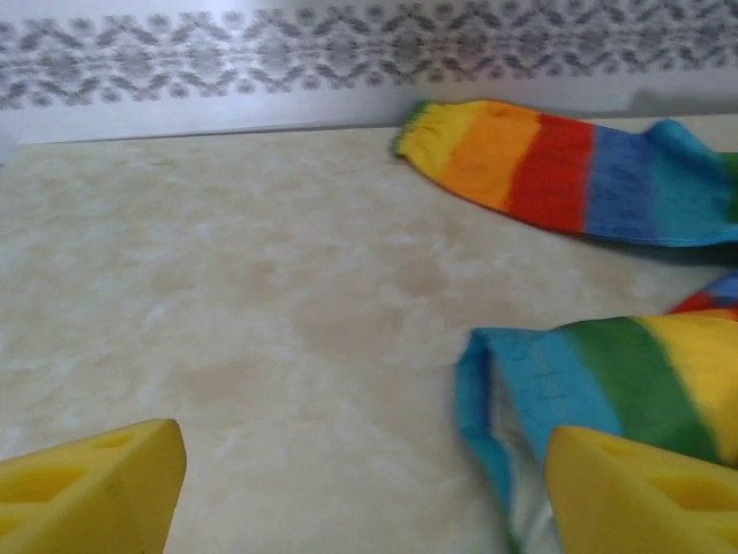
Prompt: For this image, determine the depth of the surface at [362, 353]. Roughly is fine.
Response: It's about 0.27 m away.

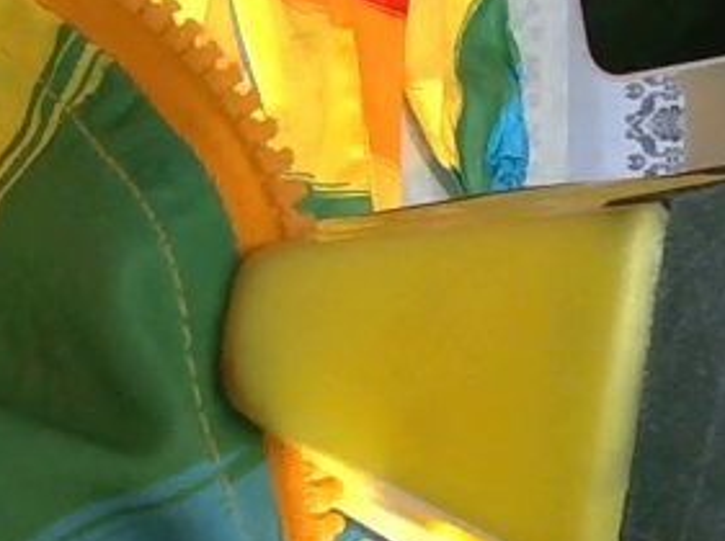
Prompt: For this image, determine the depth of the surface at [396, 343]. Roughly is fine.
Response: It's about 0.09 m away.

